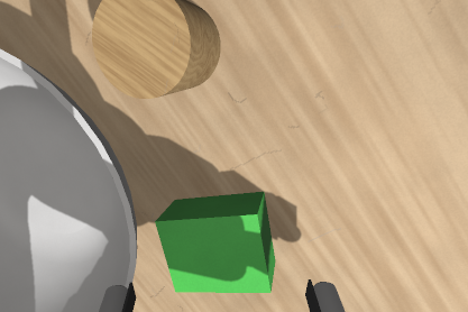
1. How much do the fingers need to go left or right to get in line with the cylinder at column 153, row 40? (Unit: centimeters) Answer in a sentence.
The lateral offset of the cylinder at column 153, row 40 from the gripper fingertips is 2.2 centimeters to the left.
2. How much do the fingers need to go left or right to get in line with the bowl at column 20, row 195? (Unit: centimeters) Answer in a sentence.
The lateral offset of the bowl at column 20, row 195 from the gripper fingertips is 12.1 centimeters to the left.
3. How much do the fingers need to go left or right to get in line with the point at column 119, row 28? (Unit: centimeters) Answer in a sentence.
The lateral offset of the point at column 119, row 28 from the gripper fingertips is 3.4 centimeters to the left.
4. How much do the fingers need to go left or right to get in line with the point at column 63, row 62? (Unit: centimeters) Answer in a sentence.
The lateral offset of the point at column 63, row 62 from the gripper fingertips is 7.8 centimeters to the left.
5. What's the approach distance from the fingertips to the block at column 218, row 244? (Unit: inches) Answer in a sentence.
In the gripper's forward direction, the gap from the tips to the block at column 218, row 244 measures 0.6 inches.
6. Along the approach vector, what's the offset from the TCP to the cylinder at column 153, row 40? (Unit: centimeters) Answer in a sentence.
For the fingertips to be even with the cylinder at column 153, row 40, the arm must advance 2.2 centimeters.
